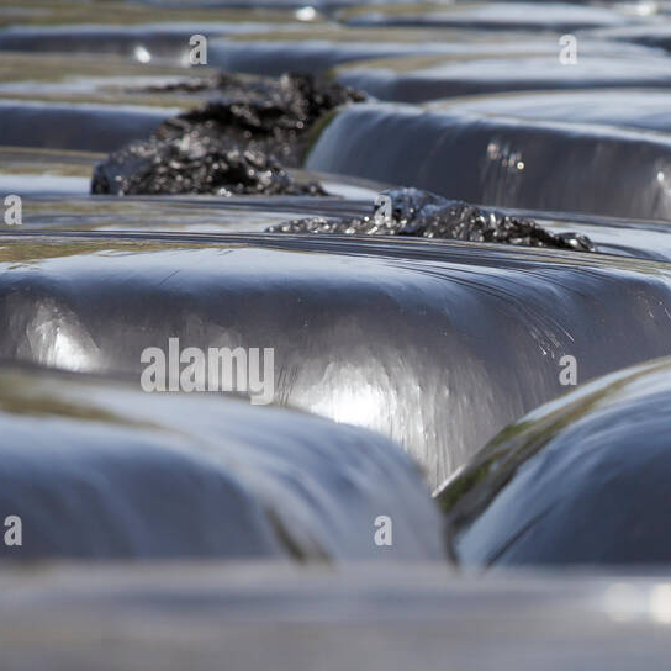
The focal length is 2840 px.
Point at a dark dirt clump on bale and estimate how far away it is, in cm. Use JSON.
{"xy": [439, 223], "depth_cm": 434.5}
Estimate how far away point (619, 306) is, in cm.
367.3
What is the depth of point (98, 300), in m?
3.345
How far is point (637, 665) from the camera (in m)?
2.328
